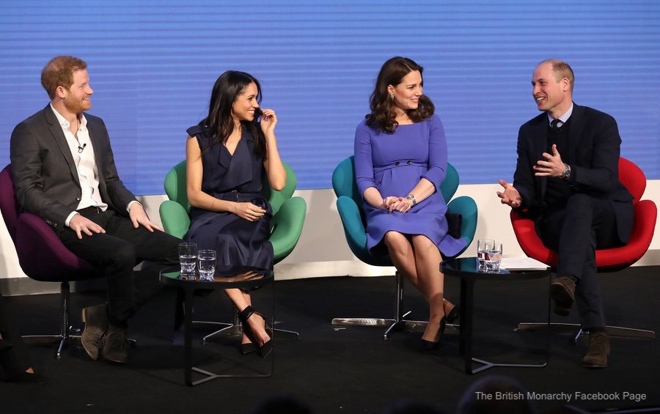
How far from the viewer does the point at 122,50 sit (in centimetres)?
1081

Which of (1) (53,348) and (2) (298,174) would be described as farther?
(2) (298,174)

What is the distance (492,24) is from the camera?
484 inches

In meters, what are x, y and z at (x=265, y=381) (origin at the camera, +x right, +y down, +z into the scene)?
(-0.26, 0.71, 6.93)

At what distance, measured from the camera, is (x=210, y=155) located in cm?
864

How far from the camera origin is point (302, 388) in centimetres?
673

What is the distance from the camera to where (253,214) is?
846cm

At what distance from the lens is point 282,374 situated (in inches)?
281

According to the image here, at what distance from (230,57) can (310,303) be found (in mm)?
1913

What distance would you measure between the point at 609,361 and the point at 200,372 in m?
1.83

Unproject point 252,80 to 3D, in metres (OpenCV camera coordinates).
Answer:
(-0.39, -0.64, 8.68)

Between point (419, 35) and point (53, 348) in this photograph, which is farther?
point (419, 35)

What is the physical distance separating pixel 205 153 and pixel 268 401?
21.1 feet

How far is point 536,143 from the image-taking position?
8781mm

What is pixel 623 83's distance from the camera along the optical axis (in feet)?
42.3

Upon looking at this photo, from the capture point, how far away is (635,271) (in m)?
12.6

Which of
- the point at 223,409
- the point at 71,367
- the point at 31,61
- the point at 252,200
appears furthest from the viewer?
the point at 31,61

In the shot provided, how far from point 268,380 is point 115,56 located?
431 cm

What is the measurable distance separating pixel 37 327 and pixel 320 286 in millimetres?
3067

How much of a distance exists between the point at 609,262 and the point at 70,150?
2.64 meters

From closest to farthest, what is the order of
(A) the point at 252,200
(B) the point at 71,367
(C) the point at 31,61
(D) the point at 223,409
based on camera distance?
(D) the point at 223,409, (B) the point at 71,367, (A) the point at 252,200, (C) the point at 31,61

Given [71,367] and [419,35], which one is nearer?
[71,367]

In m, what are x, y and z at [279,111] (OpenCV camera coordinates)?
(-0.34, -0.65, 11.57)
